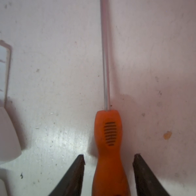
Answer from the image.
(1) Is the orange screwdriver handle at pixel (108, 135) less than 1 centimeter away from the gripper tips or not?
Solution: no
